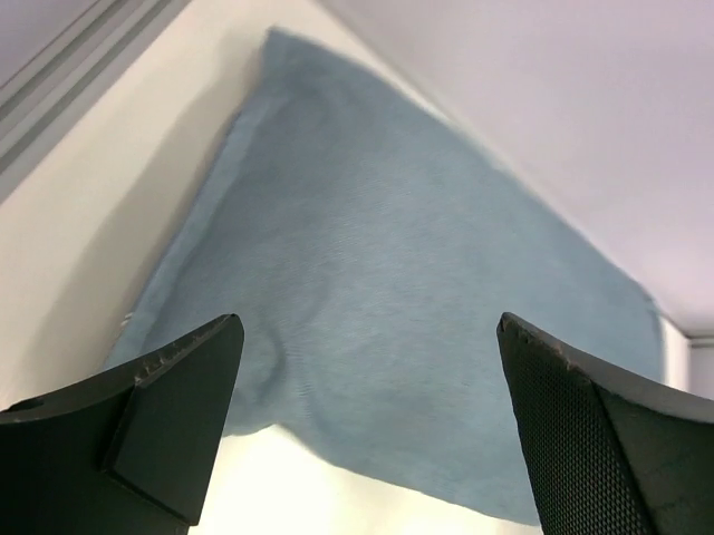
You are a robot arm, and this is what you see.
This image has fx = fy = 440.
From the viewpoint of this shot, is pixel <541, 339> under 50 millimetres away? nope
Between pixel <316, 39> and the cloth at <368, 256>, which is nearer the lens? That would be the cloth at <368, 256>.
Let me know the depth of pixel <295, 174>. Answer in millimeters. 348 millimetres or so.
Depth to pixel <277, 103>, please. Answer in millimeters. About 374 millimetres from the camera.
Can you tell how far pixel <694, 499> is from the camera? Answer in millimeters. It's about 61 millimetres away.
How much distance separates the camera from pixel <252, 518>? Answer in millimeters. It's 407 millimetres away.
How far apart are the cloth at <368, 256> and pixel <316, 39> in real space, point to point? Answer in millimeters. Roughly 379 millimetres in a straight line.
